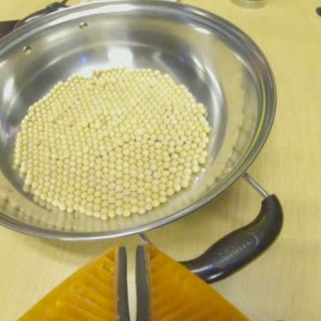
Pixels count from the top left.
what's the real distance the point at (247, 50) to the steel pot near (107, 118)
(A) 8cm (B) 14cm
B
what's the real distance the point at (71, 257) to the point at (169, 141)
(A) 13cm (B) 9cm (C) 5cm (D) 7cm
A
what's the real distance the point at (287, 167) to the point at (169, 115)
(A) 7cm (B) 12cm (C) 5cm (D) 19cm
B
what's the real distance the point at (5, 304) to the point at (216, 128)
(A) 43cm (B) 144cm (C) 79cm (D) 24cm
D
Is the point at (71, 257) nearer to the point the photo was taken from than the point at (169, 115)?
(A) No (B) Yes
B
Need depth of the steel pot near (107, 118) from the camera.
(A) 8cm (B) 4cm (C) 27cm (D) 14cm
C
